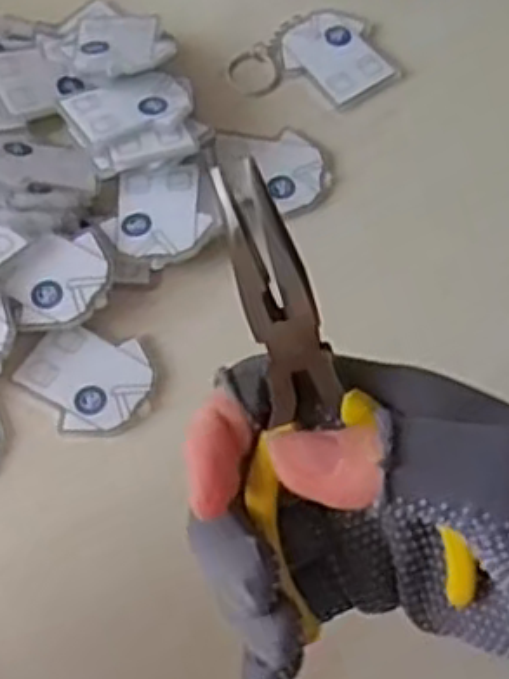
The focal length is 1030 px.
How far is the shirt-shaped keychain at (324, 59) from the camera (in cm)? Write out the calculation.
Edge pixels: (226, 69), (400, 69)
Physical size ≈ 8.1 cm
Size in the image = 400 - 226 = 174 px
Depth = focal length * physical size / size in the image = 1030 * 8.1 / 174 = 47.9 cm
